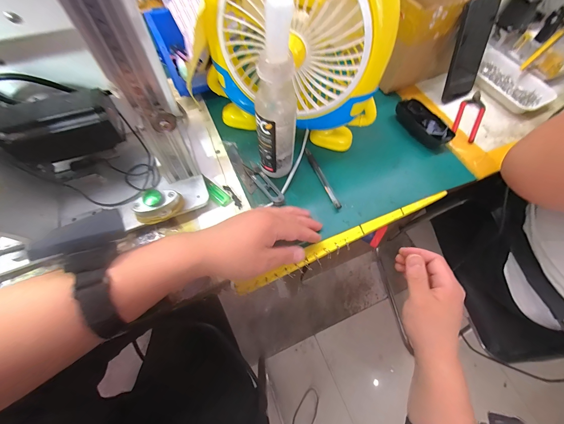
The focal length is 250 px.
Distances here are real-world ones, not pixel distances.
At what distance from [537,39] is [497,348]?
2.206 ft

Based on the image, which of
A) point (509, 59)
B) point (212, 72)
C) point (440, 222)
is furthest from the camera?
point (440, 222)

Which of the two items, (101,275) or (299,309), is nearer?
(101,275)

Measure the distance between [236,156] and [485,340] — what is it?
2.367ft

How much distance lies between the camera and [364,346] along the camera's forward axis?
3.074 feet

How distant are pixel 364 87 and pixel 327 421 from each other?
1005 mm

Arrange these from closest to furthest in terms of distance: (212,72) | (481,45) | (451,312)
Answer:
1. (451,312)
2. (212,72)
3. (481,45)

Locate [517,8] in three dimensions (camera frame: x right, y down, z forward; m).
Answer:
(0.498, -0.430, 0.533)

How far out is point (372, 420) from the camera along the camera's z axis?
0.83m

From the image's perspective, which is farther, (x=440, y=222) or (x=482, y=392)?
(x=482, y=392)

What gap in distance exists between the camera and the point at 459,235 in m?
0.63

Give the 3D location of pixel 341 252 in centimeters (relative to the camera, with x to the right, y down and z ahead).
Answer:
(24.0, 16.3, 101.8)

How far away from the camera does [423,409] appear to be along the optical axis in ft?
0.97

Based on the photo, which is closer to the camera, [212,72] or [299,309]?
[212,72]

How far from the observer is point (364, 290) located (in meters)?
1.06

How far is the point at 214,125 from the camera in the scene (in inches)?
17.93

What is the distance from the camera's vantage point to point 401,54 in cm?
44.6

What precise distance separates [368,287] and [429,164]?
30.12 inches

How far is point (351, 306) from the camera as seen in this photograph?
1.03m

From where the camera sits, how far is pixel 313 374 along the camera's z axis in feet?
3.01

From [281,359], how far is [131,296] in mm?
848

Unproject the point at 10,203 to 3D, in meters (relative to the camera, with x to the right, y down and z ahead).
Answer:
(-0.284, -0.009, 0.264)

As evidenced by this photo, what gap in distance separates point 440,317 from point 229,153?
0.38m
